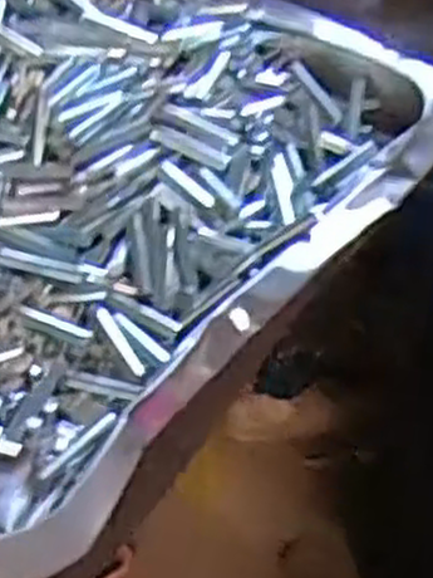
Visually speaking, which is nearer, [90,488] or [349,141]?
[90,488]

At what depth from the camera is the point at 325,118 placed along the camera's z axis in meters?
0.351

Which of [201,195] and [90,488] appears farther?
[201,195]

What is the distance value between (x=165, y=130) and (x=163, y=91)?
20 millimetres

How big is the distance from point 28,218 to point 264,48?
0.399 ft

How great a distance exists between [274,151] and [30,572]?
179mm

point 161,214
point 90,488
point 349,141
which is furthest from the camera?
point 349,141

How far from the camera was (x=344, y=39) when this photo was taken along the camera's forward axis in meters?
0.368

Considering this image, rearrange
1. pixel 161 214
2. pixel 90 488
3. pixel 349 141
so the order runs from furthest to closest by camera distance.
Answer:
pixel 349 141 → pixel 161 214 → pixel 90 488

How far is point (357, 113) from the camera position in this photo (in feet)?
1.174

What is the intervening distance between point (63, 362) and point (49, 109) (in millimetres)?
90

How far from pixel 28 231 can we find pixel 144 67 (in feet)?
0.261

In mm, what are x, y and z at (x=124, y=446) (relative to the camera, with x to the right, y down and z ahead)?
(-22, 37, 231)

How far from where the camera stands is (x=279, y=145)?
1.110 feet

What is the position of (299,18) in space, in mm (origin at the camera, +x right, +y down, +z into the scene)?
(30, -98, 375)

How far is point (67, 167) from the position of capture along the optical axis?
12.27 inches

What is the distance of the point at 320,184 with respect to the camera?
1.066ft

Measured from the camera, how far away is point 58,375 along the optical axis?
27.3 centimetres

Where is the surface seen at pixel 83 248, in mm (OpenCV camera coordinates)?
(-40, -12, 297)

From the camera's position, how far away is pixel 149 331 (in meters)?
0.282

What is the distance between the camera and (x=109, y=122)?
0.323 metres

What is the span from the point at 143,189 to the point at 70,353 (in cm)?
6.2
